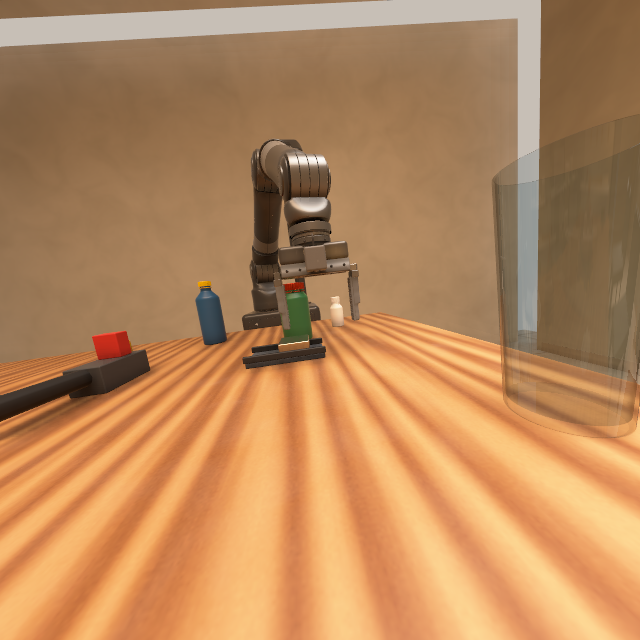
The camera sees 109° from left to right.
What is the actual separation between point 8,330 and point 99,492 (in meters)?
3.477

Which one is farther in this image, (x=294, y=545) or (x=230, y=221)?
(x=230, y=221)

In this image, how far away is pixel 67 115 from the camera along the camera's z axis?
6.460 feet

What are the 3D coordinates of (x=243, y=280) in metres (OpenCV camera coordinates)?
(-0.774, -0.400, 2.269)

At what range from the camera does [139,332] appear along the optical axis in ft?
7.402

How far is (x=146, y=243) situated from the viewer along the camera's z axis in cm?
215.4

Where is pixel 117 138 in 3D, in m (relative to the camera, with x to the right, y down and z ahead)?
(-1.826, -1.636, 2.021)

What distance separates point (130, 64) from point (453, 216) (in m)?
3.284

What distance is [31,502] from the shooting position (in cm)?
15.7

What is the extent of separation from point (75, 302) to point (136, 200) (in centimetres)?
115.4

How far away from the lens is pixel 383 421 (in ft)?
0.648

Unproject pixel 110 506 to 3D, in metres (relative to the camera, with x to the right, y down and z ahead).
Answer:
(-0.136, 0.121, 0.145)

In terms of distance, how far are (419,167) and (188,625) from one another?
9.605ft

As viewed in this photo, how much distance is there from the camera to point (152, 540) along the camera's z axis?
4.75 inches

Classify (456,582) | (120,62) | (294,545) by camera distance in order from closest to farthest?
(456,582) → (294,545) → (120,62)

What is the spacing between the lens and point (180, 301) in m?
2.248

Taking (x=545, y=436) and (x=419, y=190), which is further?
(x=419, y=190)

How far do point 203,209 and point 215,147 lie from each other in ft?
1.871

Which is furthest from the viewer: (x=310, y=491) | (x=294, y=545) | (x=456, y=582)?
(x=310, y=491)

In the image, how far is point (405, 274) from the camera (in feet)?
7.848

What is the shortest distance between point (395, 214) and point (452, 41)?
5.406 ft

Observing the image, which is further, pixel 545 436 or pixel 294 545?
pixel 545 436

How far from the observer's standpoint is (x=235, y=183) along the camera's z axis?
84.49 inches
